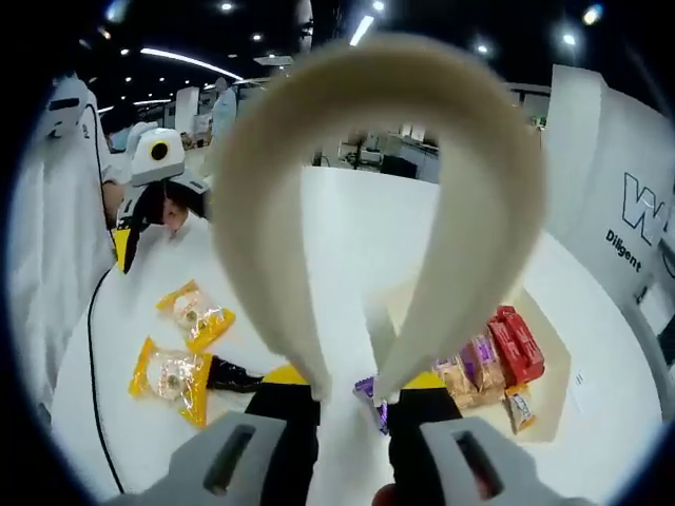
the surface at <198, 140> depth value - 417cm
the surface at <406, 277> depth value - 25cm
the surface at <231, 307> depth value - 18cm
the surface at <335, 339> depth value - 17cm
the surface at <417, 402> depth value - 7cm
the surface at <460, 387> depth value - 12cm
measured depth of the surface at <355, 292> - 22cm
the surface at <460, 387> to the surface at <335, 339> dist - 10cm
